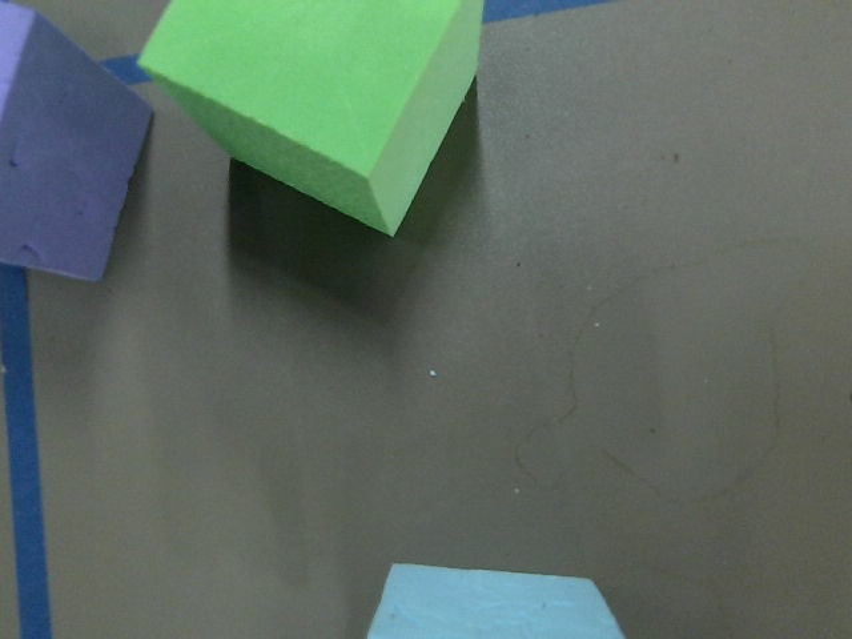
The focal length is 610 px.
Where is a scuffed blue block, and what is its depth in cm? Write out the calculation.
Pixel: (72, 123)
Edge pixels: (75, 47), (75, 276)
Size in pixels = 276 - 47 = 229 px
Physical size ≈ 6.4 cm
Distance from the camera = focal length · physical size / size in pixels = 610 · 6.4 / 229 = 17.0 cm
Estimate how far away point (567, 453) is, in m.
0.185
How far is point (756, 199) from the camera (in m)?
0.188
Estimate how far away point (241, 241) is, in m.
0.196
